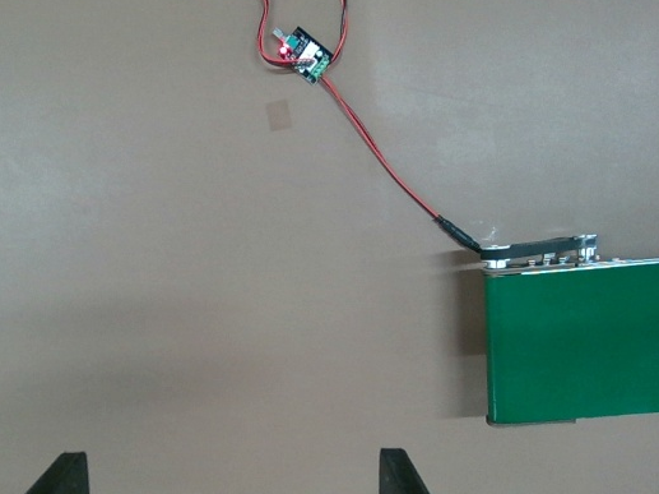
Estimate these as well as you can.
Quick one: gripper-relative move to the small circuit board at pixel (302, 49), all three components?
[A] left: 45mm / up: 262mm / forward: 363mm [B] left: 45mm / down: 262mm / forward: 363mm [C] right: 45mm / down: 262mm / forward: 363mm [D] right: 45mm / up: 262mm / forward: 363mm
D
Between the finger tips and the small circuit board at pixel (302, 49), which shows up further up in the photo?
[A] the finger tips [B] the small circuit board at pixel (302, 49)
B
